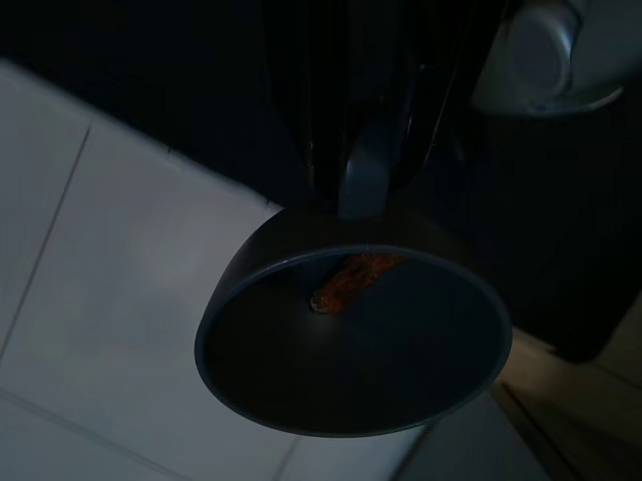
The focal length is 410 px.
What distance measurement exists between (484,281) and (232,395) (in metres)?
0.081

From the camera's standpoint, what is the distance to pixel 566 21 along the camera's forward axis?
0.947 ft

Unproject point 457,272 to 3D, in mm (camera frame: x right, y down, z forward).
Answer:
(30, 8, 89)

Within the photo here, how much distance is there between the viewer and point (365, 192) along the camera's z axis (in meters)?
0.083

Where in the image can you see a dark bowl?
(353, 341)

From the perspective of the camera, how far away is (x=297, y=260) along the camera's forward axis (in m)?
0.084

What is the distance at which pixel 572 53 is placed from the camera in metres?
0.294

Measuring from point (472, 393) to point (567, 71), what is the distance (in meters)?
0.283

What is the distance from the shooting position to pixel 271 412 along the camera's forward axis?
0.135 meters

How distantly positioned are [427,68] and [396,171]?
0.073ft

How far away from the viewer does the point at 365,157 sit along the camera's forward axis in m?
0.079

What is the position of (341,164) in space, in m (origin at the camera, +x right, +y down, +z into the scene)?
(0.004, -0.014, 0.077)

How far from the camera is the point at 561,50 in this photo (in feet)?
0.974

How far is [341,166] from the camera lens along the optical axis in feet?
0.255

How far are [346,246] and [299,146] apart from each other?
22mm
